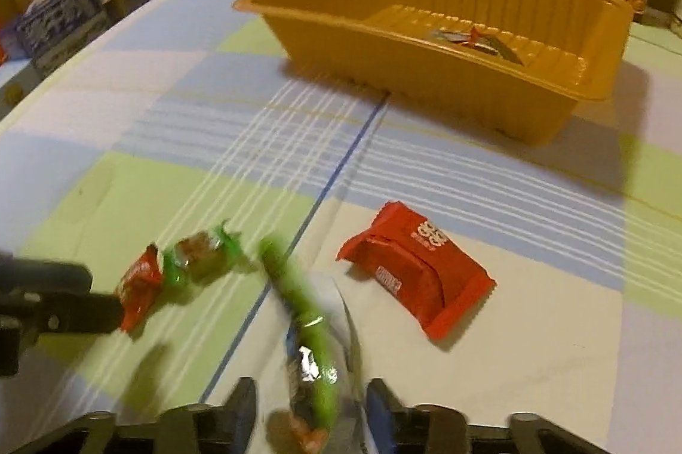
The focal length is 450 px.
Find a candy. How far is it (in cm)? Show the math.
Position in the image: (402, 249)
Endpoints: (368, 228), (467, 311)
Span in the image = sqrt((467 - 368)**2 + (311 - 228)**2) = 129 px
True span ~ 5.8 cm
Depth = focal length * true span / span in the image = 450 * 5.8 / 129 = 20.2 cm
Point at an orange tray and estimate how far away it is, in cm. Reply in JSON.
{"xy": [323, 26], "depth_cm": 26.6}
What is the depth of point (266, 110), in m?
0.309
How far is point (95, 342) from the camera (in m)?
0.214
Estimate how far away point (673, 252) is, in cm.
19.5
